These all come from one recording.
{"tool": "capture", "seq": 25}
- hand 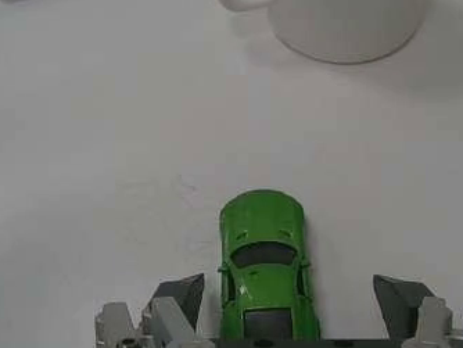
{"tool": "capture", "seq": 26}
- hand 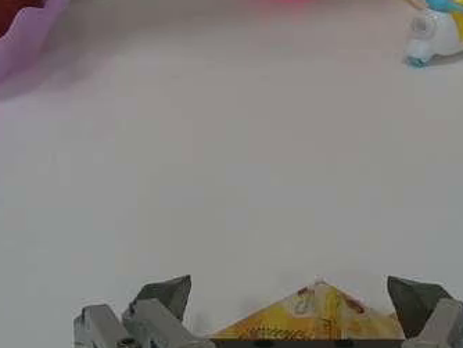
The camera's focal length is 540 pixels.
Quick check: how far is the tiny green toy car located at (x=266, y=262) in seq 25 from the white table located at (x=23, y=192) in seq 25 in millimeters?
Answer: 133
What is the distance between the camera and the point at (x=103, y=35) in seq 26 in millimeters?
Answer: 512
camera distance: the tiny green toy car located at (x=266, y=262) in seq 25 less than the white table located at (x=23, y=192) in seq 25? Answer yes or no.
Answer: Yes
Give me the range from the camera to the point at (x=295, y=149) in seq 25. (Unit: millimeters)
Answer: 274
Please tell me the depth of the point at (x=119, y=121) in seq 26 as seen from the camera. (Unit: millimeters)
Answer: 391
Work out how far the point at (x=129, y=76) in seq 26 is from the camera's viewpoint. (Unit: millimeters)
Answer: 443
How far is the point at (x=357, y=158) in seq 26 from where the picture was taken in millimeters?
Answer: 340
